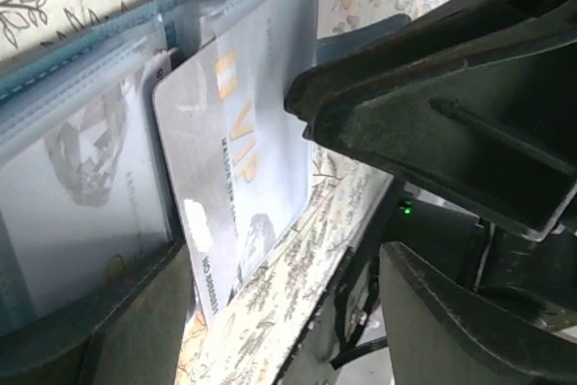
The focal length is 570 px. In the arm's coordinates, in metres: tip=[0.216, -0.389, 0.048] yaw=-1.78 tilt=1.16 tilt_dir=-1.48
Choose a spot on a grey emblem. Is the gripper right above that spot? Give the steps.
Grey emblem: at (82, 196)
Spot straight below the gripper: (213, 224)
Error right in the image ≈ -0.040 m
Error up in the image ≈ 0.036 m
Image right, in the arm's axes = (cos(yaw), sin(yaw)) = (cos(-1.78), sin(-1.78)) = (-0.208, -0.978)
Image up, in the arm's axes = (-sin(yaw), cos(yaw)) = (0.978, -0.208)
Move = error right × image right + error up × image up = -0.040 × (-0.208, -0.978) + 0.036 × (0.978, -0.208) = (0.044, 0.032) m
Goal = tip + move = (0.216, -0.389) + (0.044, 0.032) = (0.260, -0.357) m
Length of the move = √(0.044² + 0.032²) = 0.054 m
Lined up (within 0.02 m)? 0.054 ≥ 0.02, so no
